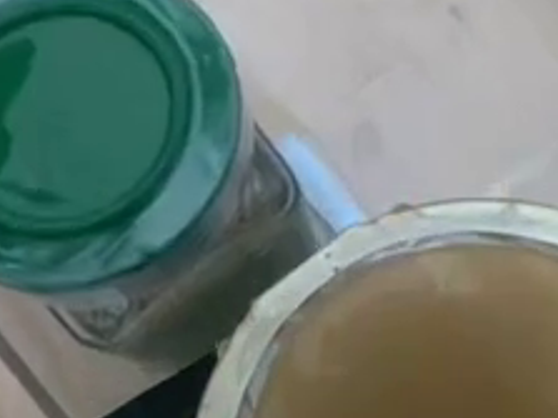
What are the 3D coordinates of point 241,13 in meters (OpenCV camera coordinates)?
(-0.010, -0.055, 0.234)

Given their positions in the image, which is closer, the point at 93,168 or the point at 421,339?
the point at 421,339

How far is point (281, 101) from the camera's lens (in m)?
0.225

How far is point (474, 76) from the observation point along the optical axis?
0.222m

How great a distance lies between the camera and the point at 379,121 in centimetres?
22.1

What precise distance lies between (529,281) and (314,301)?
0.88 inches

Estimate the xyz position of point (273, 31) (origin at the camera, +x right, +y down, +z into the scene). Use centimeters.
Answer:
(-0.1, -4.9, 23.1)

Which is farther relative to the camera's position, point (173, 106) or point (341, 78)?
point (341, 78)

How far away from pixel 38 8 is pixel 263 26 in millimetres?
126

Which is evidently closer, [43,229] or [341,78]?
[43,229]

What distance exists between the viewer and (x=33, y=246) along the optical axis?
0.104 meters

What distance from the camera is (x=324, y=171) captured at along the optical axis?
21.9cm

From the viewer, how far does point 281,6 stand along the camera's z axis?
23.3 centimetres

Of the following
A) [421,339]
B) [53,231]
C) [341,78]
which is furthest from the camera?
[341,78]

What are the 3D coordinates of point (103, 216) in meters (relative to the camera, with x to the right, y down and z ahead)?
(-0.021, 0.001, 0.104)

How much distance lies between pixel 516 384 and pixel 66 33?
0.238ft

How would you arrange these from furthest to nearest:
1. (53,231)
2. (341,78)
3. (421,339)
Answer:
(341,78) → (53,231) → (421,339)

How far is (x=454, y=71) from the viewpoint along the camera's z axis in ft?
0.733

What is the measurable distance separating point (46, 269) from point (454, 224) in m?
0.051

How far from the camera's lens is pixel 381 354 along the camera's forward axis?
0.082 meters

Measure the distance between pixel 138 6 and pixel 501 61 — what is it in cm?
13.9

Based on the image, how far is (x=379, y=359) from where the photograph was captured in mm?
81

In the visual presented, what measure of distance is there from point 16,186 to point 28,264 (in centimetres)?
1.0
